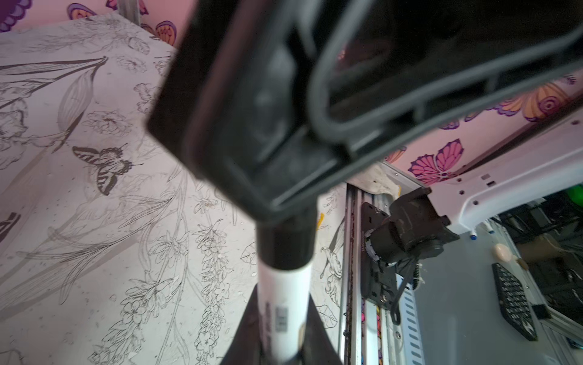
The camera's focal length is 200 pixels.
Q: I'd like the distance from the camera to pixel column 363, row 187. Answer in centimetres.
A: around 50.9 cm
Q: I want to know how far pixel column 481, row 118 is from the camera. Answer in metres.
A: around 0.496 m
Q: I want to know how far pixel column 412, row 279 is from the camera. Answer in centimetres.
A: around 41.0 cm
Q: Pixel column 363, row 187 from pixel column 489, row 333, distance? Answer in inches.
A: around 14.2 in
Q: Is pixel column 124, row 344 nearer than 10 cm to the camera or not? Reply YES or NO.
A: NO
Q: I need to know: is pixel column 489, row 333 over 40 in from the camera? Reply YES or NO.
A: NO
